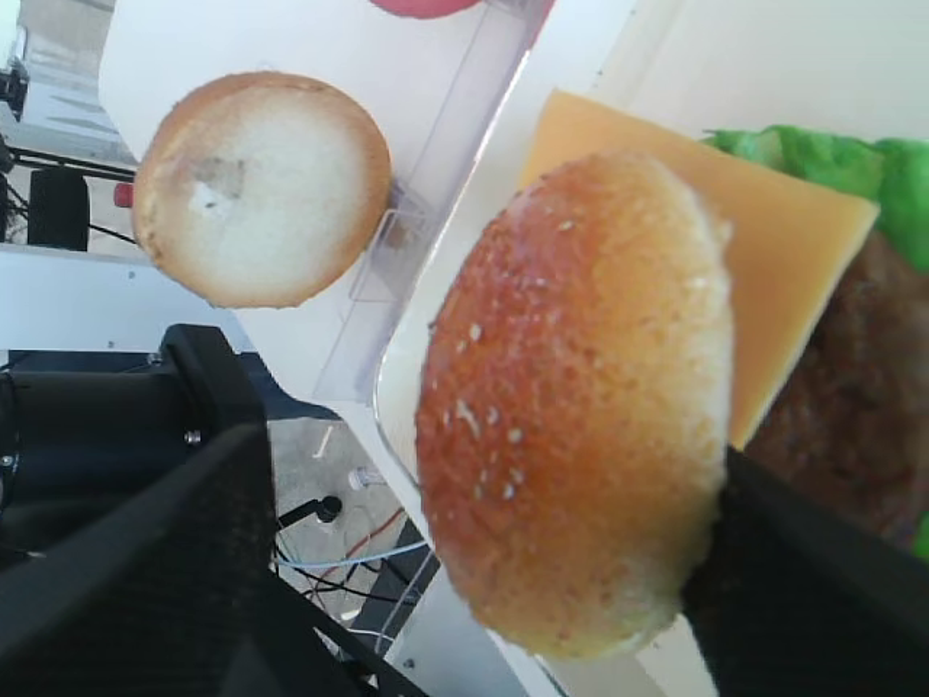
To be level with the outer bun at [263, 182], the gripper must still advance 6 in.
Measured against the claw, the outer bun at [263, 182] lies left.
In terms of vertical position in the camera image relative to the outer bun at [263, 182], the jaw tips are further down.
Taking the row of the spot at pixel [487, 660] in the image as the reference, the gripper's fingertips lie above it.
